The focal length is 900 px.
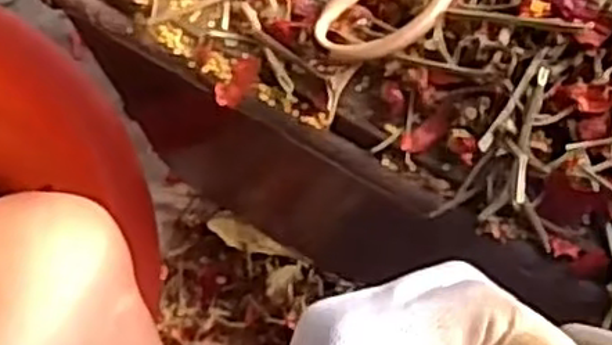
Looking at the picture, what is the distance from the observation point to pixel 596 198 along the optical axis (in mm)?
415

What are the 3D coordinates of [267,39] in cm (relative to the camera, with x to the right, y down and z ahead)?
(-2.0, -7.1, 48.6)

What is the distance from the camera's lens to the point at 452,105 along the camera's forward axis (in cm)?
45.0

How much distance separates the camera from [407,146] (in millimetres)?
452

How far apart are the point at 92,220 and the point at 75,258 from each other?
22 millimetres

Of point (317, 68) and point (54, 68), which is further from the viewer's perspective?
point (54, 68)

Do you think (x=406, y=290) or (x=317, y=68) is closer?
(x=406, y=290)

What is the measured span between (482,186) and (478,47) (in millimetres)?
71

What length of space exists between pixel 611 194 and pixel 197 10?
0.246 m

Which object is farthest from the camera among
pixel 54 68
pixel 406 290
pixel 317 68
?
pixel 54 68

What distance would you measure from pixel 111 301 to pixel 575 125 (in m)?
0.240

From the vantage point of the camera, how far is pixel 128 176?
0.694 m

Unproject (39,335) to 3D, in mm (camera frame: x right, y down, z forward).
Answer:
(-118, 73, 421)

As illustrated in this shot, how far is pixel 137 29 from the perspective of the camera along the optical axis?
51.3cm

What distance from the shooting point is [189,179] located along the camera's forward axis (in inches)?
37.06

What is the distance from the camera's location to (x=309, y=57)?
48.0 centimetres

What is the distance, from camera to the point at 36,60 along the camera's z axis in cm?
74.9

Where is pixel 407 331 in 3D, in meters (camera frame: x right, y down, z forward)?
(0.032, 0.049, 0.278)

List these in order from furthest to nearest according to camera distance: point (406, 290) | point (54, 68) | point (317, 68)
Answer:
point (54, 68) → point (317, 68) → point (406, 290)

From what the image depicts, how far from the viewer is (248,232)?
886 millimetres

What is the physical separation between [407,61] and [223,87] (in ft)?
0.329

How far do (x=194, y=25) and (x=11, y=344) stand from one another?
19.2 centimetres
